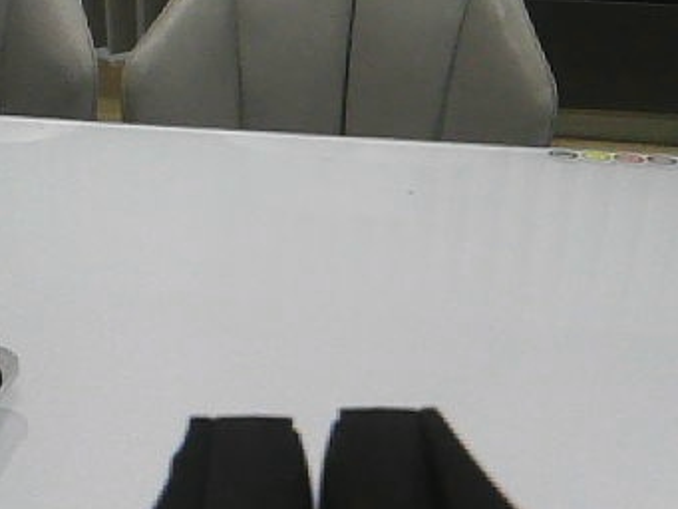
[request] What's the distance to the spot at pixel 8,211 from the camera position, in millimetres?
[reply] It's 682 millimetres away.
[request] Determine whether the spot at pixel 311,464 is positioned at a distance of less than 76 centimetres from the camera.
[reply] yes
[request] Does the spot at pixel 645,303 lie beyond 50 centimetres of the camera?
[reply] yes
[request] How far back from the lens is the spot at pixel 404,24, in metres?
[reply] 1.114 metres or so.
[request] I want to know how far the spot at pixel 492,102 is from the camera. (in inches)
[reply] 41.2 inches, roughly.
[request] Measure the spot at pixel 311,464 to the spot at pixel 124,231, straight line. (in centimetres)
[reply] Looks like 28.0 centimetres.
